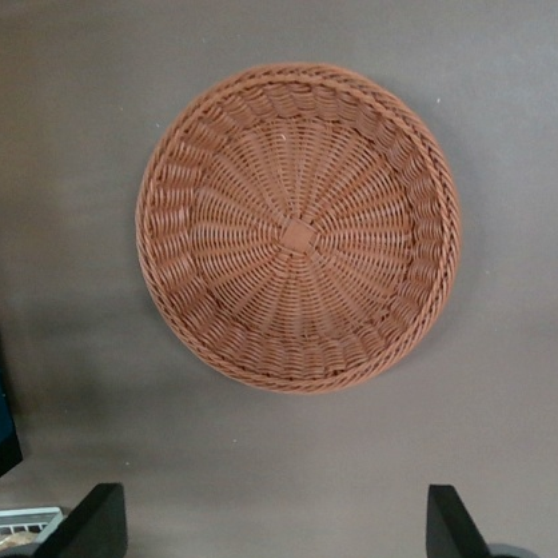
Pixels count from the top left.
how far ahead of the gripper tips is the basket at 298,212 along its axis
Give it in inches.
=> The remaining forward travel before the fingers are even with the basket at 298,212 is 14.0in.
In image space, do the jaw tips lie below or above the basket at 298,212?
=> In the frame, the jaw tips are below the basket at 298,212.
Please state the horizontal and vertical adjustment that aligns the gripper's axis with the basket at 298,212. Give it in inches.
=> The in-plane displacement from the gripper axis to the basket at 298,212 amounts to 0.2in left and 4.1in up.
